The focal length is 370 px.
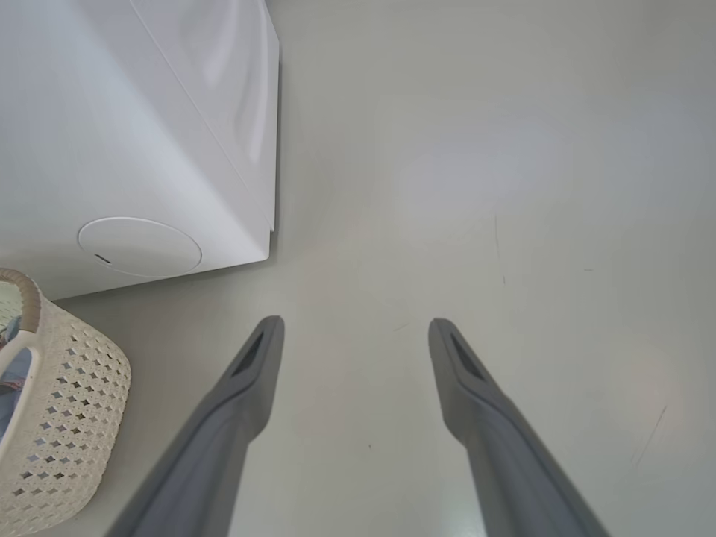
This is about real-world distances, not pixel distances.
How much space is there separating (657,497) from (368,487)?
20.4 centimetres

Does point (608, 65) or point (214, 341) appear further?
point (608, 65)

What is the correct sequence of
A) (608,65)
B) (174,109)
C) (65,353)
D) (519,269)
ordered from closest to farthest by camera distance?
(174,109) < (65,353) < (519,269) < (608,65)

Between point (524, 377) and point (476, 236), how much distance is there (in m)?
0.140

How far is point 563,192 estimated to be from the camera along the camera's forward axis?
37.3cm

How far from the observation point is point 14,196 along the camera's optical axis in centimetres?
26.1

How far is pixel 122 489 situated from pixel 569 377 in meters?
0.407

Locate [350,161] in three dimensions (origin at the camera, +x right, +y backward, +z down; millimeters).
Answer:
(-8, -448, -132)

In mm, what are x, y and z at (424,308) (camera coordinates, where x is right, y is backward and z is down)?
(62, -347, 38)

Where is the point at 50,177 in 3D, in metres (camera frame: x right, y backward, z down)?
(-0.222, -0.249, -0.066)

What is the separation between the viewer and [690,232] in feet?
1.085

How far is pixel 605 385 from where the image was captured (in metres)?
0.290

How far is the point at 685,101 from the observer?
1.291ft

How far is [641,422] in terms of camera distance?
0.900 feet

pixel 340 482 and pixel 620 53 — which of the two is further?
pixel 620 53

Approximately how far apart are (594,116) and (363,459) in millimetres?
429

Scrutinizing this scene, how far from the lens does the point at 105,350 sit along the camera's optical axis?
329 millimetres

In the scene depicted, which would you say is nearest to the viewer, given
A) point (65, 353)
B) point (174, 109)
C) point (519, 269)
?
point (174, 109)

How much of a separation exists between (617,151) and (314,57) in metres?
0.431

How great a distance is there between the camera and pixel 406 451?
0.968 feet

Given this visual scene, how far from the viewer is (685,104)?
0.392 m

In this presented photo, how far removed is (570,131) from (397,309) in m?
0.278

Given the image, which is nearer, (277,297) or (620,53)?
(277,297)
